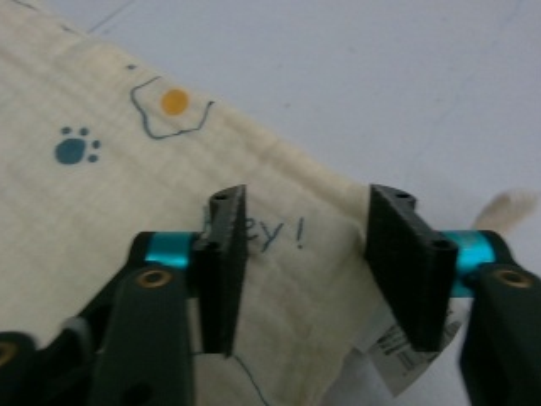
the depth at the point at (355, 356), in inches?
3.9 in

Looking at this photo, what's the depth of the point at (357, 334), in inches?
3.9 in

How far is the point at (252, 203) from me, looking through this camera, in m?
0.116 m

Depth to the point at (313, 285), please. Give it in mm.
106 mm

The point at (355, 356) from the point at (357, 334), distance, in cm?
0.6 cm

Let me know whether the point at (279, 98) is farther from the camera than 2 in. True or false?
true

